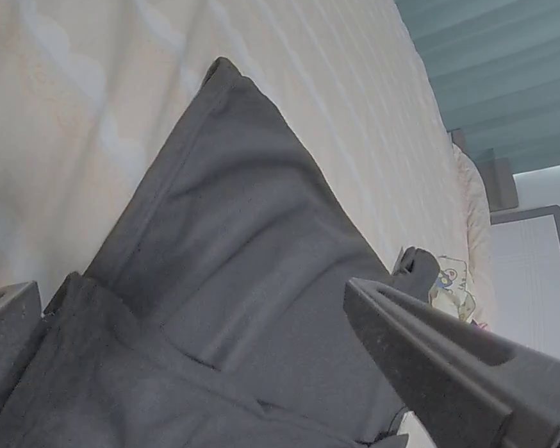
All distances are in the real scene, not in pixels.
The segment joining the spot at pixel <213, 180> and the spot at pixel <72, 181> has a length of 92 millimeters.
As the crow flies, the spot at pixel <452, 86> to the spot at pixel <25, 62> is 1808 millimeters.
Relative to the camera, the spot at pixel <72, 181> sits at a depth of 135 millimeters.
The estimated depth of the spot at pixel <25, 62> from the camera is 111 millimeters.
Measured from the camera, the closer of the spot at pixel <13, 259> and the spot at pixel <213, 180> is the spot at pixel <13, 259>.
